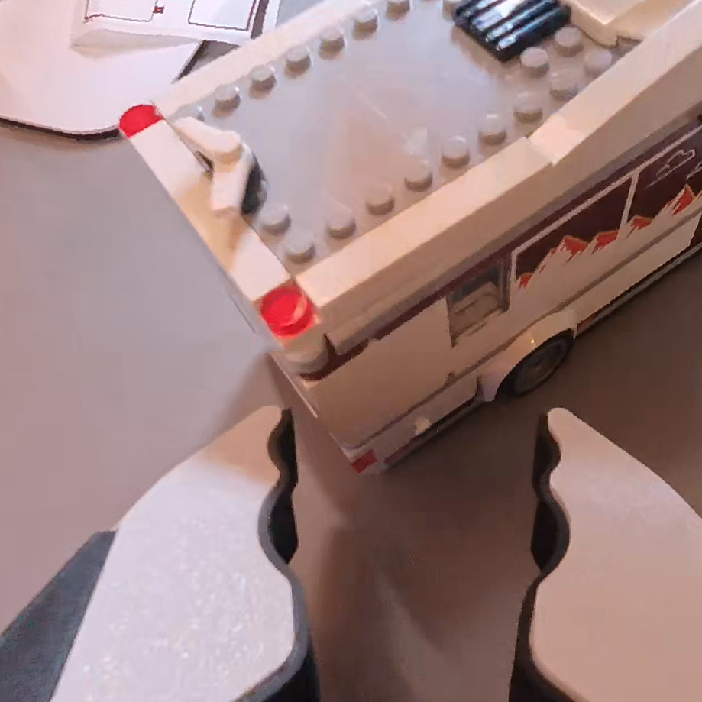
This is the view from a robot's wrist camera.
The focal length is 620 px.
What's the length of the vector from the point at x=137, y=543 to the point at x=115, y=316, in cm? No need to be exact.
14 cm
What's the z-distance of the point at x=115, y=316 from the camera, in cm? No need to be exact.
22 cm
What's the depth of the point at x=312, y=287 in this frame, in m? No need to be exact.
0.10 m
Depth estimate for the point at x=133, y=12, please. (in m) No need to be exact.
0.28 m
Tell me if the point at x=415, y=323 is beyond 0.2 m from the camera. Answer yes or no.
No
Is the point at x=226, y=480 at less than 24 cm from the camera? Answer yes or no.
Yes
